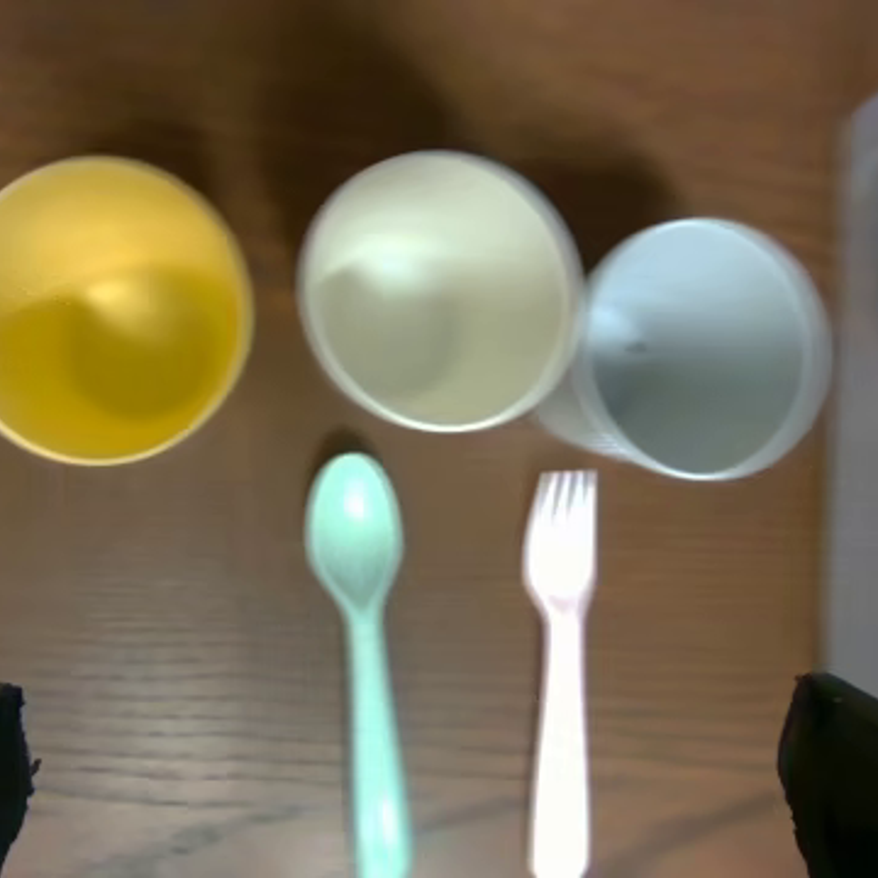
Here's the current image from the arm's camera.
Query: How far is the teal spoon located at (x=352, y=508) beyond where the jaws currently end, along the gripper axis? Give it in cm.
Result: About 17.5 centimeters
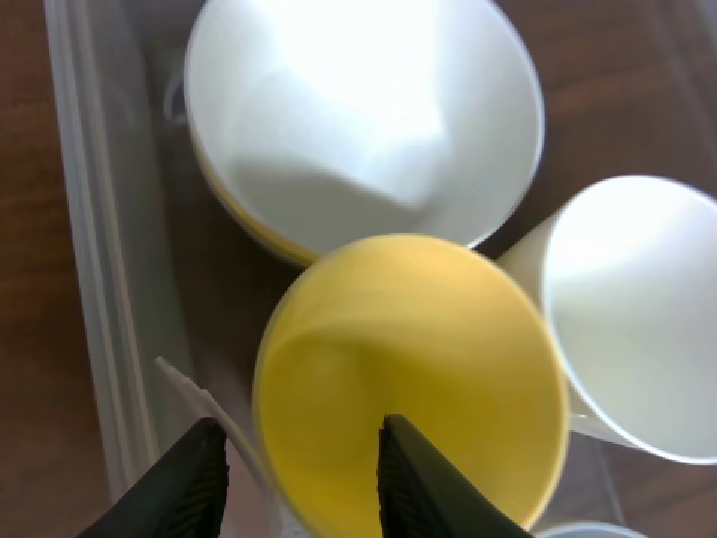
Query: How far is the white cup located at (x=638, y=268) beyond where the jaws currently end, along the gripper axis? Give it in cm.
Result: About 7.4 centimeters
